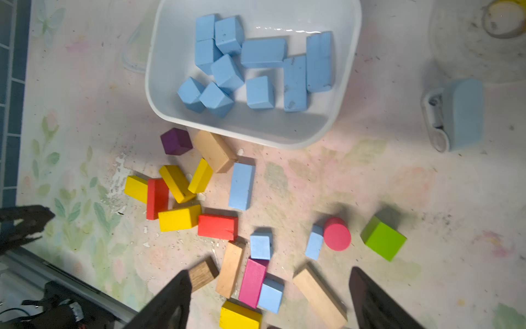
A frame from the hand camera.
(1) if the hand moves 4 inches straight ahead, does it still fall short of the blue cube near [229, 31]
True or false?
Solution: True
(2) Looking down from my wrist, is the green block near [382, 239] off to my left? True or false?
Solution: False
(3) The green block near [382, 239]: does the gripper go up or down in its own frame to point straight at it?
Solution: down
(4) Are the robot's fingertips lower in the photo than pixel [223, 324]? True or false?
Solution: False
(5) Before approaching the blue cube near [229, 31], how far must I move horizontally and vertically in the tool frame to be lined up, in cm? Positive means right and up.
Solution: [-5.1, 13.2]
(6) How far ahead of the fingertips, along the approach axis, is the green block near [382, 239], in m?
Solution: 0.086
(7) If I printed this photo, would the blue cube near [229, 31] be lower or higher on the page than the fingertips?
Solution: Higher
